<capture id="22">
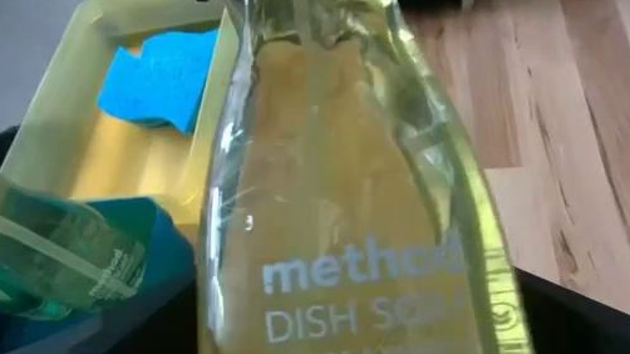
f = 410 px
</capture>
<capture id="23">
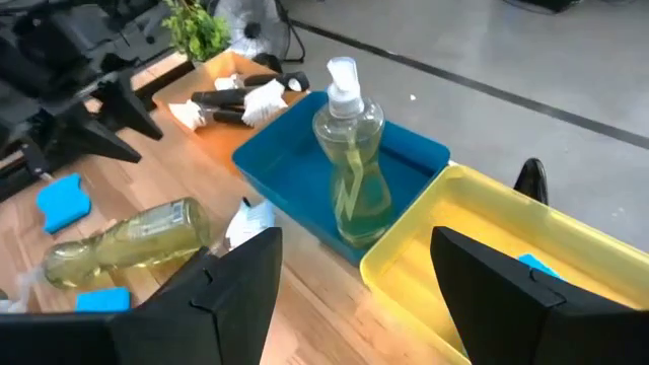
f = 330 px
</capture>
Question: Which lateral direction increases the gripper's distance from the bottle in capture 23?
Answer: right

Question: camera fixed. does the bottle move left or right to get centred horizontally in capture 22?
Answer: right

